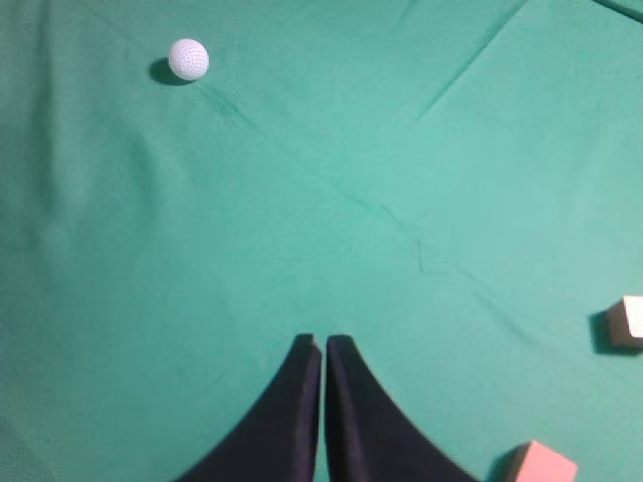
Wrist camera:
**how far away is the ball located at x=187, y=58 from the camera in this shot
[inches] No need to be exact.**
20 inches

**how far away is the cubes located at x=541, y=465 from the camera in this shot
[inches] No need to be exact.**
13 inches

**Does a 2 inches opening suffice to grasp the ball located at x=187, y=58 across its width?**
Yes

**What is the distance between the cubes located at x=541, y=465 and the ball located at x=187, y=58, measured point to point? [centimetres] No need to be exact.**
46 centimetres

